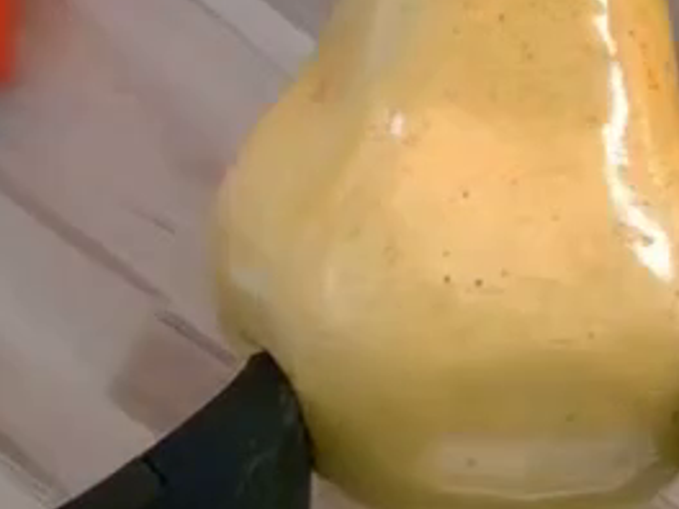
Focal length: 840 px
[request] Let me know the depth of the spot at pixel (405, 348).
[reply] 8.7 cm.
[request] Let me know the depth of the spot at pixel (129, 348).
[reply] 26.5 cm.
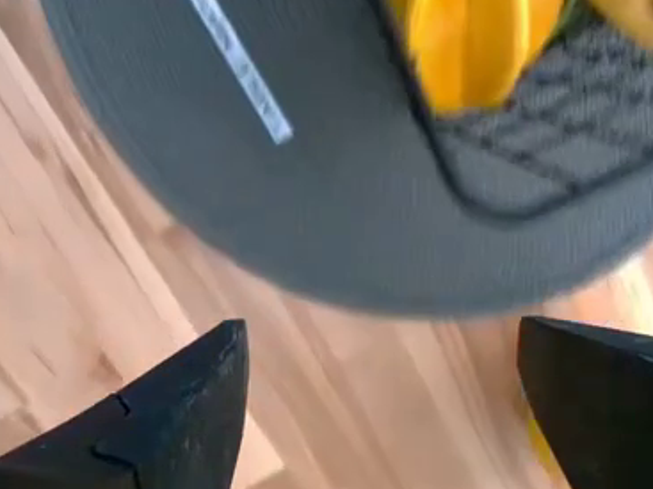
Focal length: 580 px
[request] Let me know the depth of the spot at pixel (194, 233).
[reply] 27.8 cm.
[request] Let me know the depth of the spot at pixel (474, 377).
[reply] 31.9 cm.
